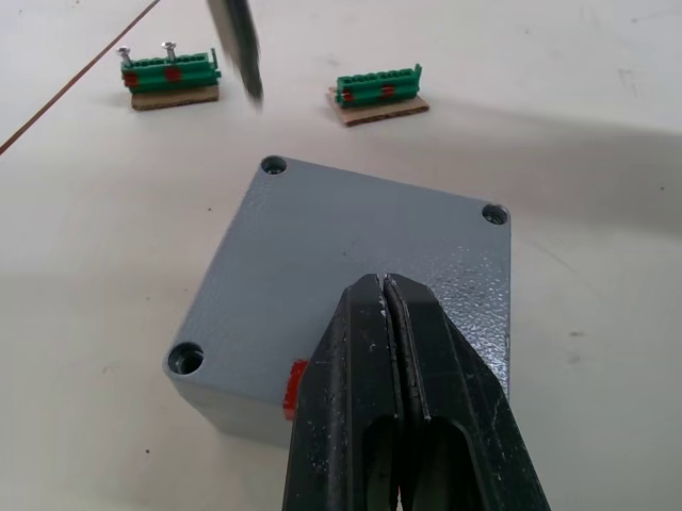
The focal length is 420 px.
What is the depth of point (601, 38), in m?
0.310
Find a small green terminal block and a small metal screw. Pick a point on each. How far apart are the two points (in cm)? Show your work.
Small green terminal block: pixel (387, 85), depth ≈ 22.7 cm
Small metal screw: pixel (168, 45), depth ≈ 20.5 cm
Gap across the image ≈ 11.0 cm
Depth gap = 22.7 - 20.5 = 2.2 cm
Straight-line distance = sqrt(gap across the image^2 + depth gap^2) = sqrt(11.0^2 + 2.2^2) = 11.2 cm
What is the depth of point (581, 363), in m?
0.158
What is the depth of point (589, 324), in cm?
16.8
